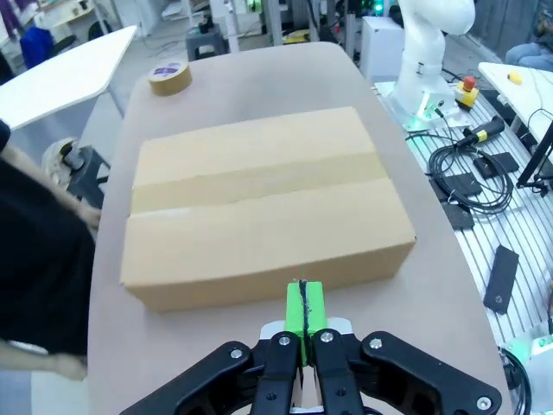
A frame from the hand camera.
Input: Find the distance between the box at pixel (263, 203) and the camera.
Output: 383 millimetres or so.
Input: Find the distance between the spot at (457, 348) and the camera.
Output: 351 millimetres or so.
Input: Find the distance between the roll at pixel (170, 77) and the camera.
Output: 687 millimetres or so.
